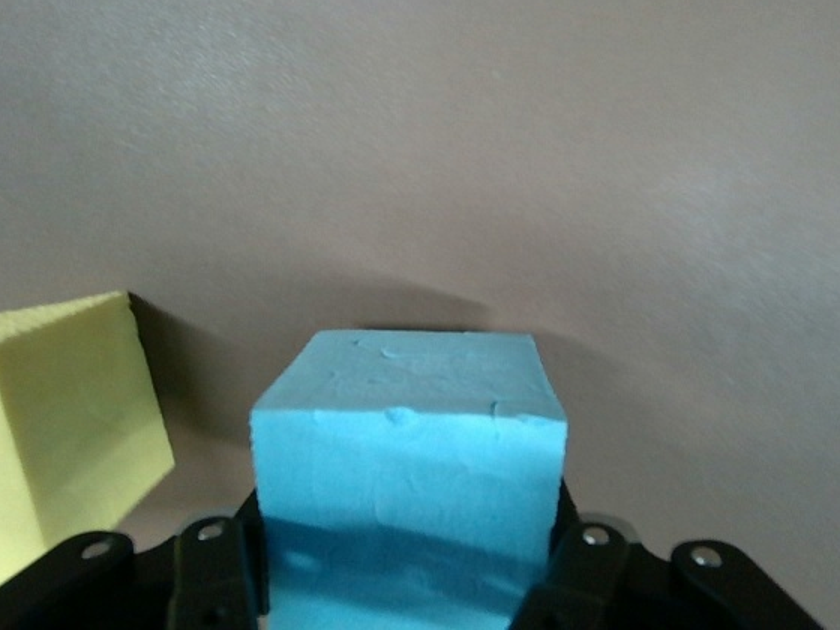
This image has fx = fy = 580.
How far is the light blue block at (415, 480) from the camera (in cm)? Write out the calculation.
Real size ≈ 5.9 cm
Edge pixels: (257, 480), (558, 480)
Apparent size = 558 − 257 = 301 px
Depth = focal length × real size / apparent size = 580 × 5.9 / 301 = 11.4 cm
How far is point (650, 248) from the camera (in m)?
0.19
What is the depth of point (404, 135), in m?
0.18
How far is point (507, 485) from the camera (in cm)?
11.3
